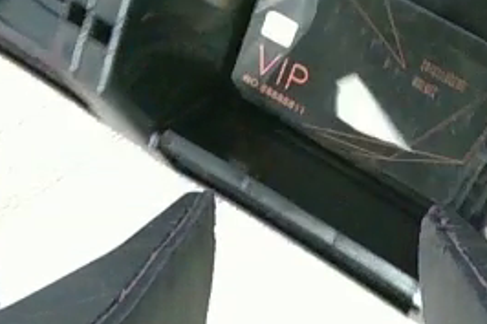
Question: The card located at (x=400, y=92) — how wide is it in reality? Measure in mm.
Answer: 54 mm, roughly.

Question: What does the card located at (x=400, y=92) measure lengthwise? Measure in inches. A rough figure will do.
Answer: About 3 in.

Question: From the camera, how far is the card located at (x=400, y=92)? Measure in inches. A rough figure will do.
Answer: The camera is 9 in from the card located at (x=400, y=92).

